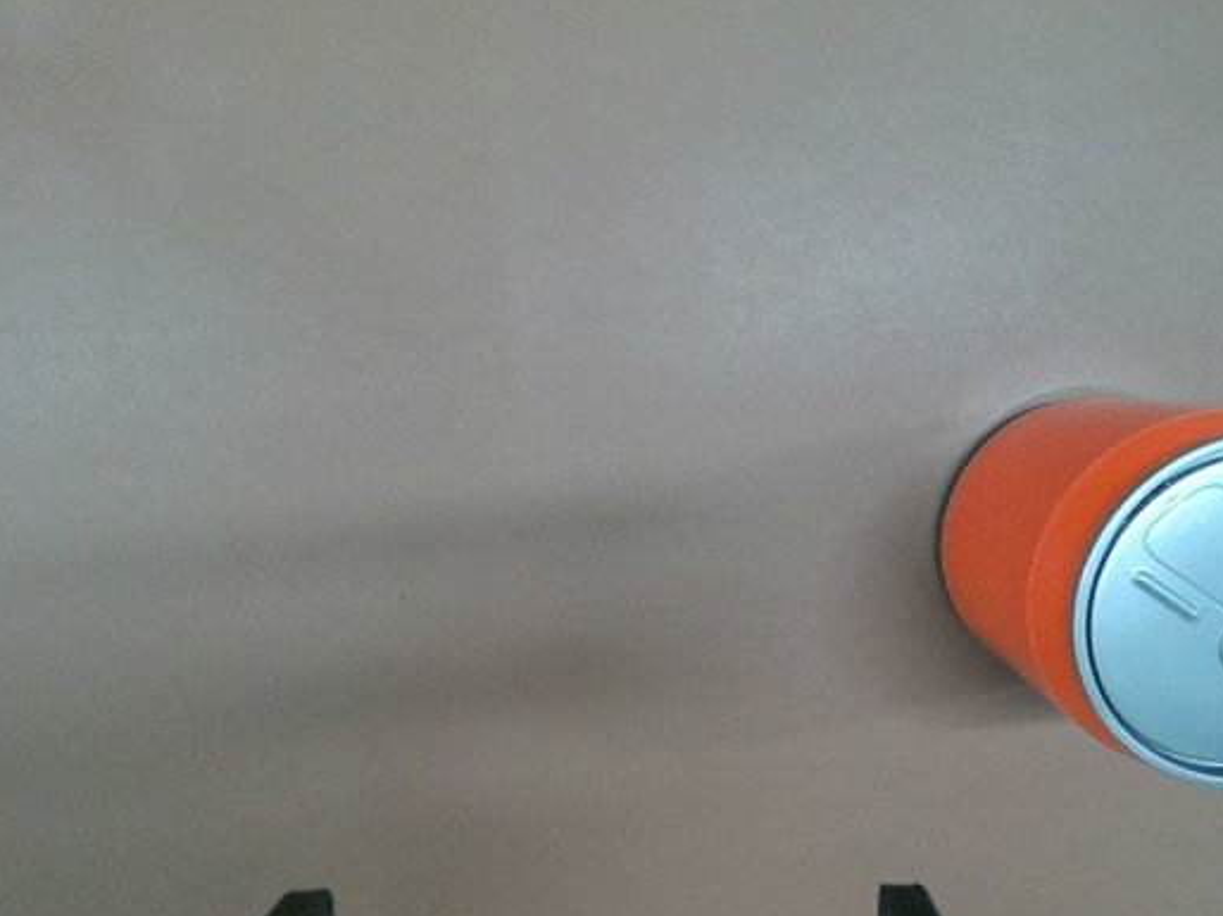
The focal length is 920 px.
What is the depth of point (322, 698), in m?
0.644
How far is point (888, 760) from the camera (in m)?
0.635
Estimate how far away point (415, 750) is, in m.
0.649
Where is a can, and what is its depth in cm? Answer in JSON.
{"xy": [1200, 574], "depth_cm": 40.0}
